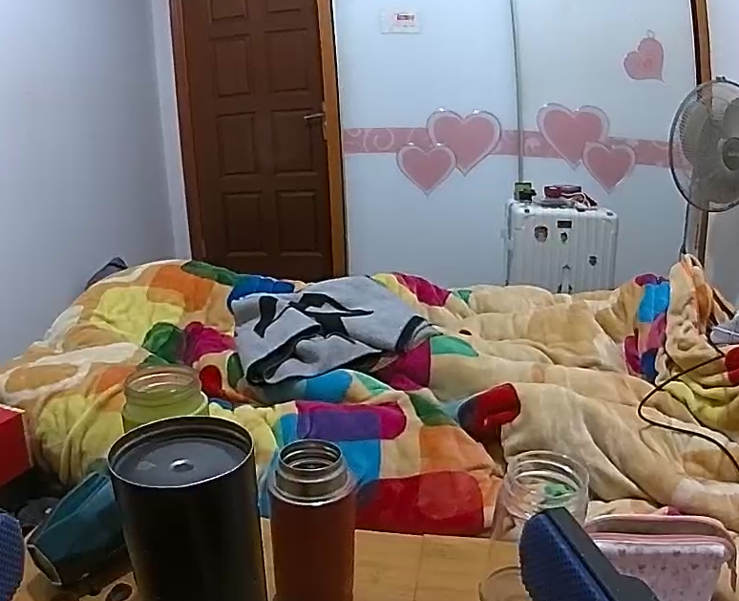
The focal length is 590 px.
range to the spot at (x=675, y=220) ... 217cm
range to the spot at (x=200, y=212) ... 310cm
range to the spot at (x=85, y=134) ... 221cm
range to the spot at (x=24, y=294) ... 184cm
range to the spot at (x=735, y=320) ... 83cm
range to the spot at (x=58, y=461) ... 71cm
